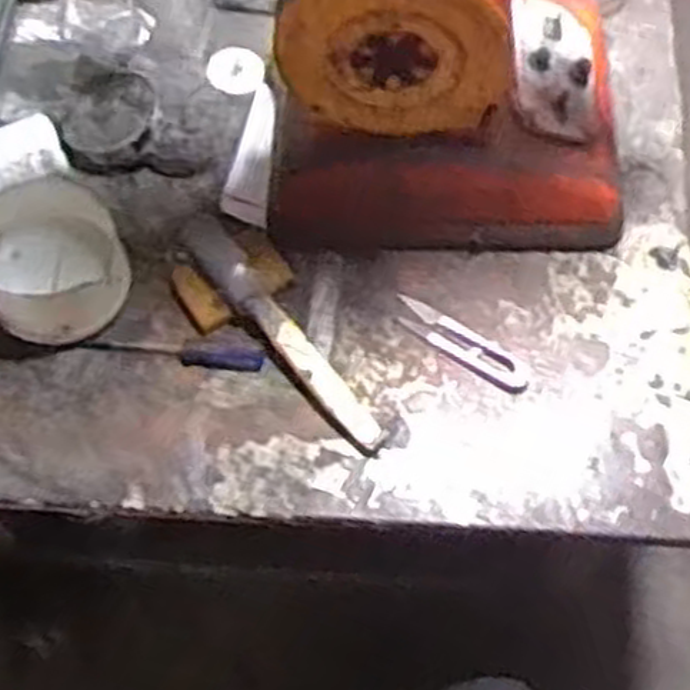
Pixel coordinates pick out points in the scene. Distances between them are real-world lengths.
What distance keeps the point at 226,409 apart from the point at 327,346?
77 mm

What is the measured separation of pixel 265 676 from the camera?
0.96 m

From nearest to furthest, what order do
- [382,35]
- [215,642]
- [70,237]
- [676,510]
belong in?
1. [382,35]
2. [676,510]
3. [70,237]
4. [215,642]

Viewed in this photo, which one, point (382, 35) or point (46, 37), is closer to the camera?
point (382, 35)

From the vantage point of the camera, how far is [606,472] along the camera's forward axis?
646 millimetres

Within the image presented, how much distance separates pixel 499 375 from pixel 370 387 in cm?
8.3

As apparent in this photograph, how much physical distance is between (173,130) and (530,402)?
1.042ft

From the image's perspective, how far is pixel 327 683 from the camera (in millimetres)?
953

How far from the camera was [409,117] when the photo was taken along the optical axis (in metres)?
0.63

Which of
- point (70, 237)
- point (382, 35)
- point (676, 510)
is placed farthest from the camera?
point (70, 237)

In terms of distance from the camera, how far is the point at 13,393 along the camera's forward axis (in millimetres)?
686

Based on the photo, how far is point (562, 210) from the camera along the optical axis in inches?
27.04

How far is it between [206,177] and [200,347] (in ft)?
0.44

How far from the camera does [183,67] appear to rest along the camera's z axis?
2.492 feet

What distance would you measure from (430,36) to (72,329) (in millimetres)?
292

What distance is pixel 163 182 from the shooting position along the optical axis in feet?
2.46

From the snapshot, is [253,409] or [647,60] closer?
[253,409]

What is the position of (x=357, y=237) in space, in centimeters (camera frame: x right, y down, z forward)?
(0.9, -7.4, 71.9)

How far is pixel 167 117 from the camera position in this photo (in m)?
0.75

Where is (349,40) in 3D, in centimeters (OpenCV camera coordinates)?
(0.2, -16.8, 57.3)

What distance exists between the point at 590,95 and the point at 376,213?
0.16m

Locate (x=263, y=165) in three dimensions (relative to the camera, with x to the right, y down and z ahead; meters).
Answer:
(-0.059, -0.130, 0.754)

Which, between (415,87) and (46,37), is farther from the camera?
(46,37)
